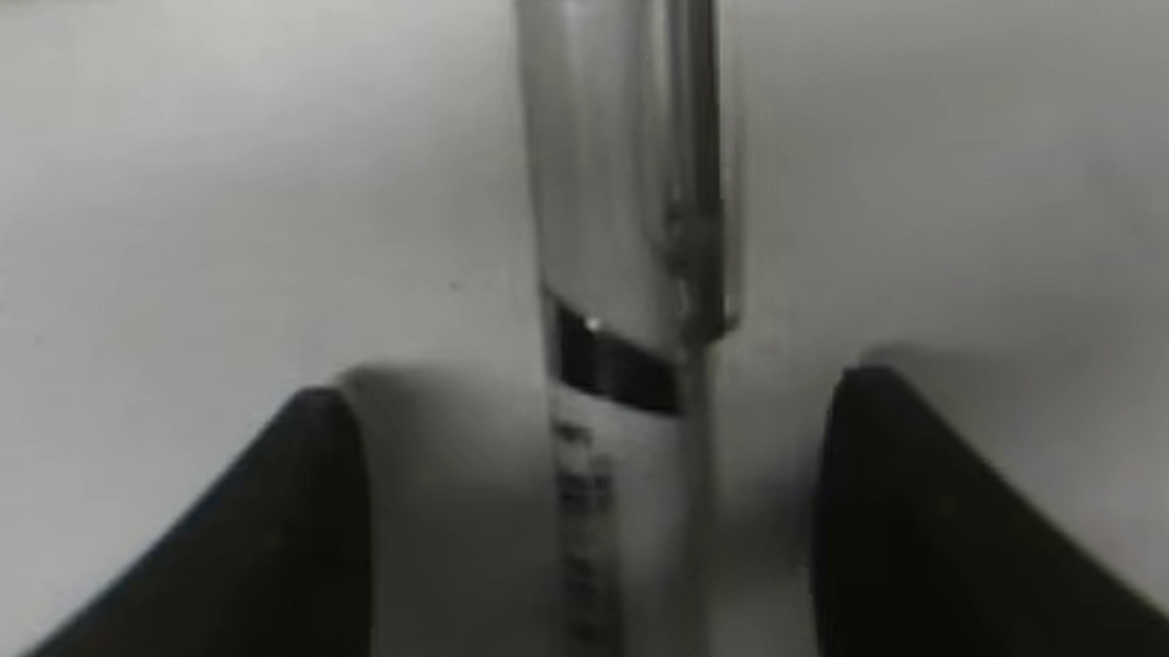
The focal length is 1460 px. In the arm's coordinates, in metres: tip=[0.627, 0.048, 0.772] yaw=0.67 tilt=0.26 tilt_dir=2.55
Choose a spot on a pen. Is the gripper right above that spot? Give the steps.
Pen: pixel (626, 280)
Spot straight below the gripper: (598, 498)
Offset right in the image ≈ 0.003 m
Offset up in the image ≈ 0.021 m
Image right, in the arm's axes = (cos(yaw), sin(yaw)) = (cos(0.67), sin(0.67)) = (0.784, 0.621)
Image up, in the arm's axes = (-sin(yaw), cos(yaw)) = (-0.621, 0.784)
Move = offset right × image right + offset up × image up = 0.003 × (0.784, 0.621) + 0.021 × (-0.621, 0.784) = (-0.011, 0.018) m
Goal = tip + move = (0.627, 0.048) + (-0.011, 0.018) = (0.616, 0.066) m
Length of the move = √((-0.011)² + 0.018²) = 0.021 m
Lined up (within 0.02 m)? 0.021 ≥ 0.02, so no
